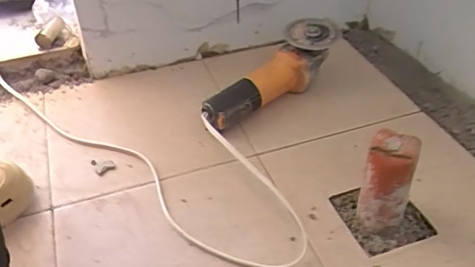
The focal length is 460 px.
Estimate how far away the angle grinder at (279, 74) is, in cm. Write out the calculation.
Endpoints: (216, 130), (334, 21)
Real size ~ 27.0 cm
Size in pixels = sqrt((334 - 216)**2 + (130 - 21)**2) = 161 px
Depth = focal length * real size / size in pixels = 460 * 27.0 / 161 = 77.1 cm
